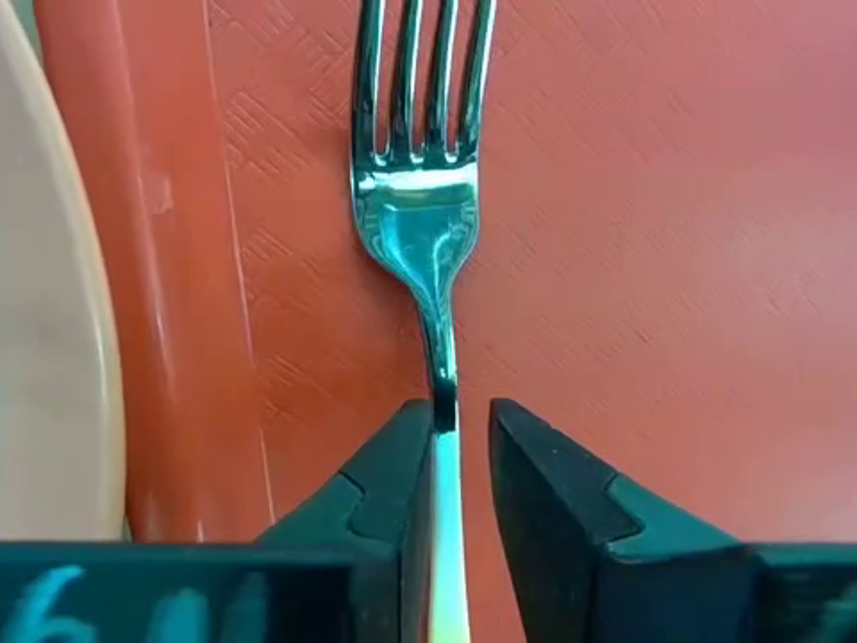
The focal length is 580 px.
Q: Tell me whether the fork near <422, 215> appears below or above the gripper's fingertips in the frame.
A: above
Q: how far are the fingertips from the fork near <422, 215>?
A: 4.1 centimetres
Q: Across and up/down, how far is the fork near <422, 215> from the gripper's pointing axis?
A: 0.8 centimetres left; 3.8 centimetres up
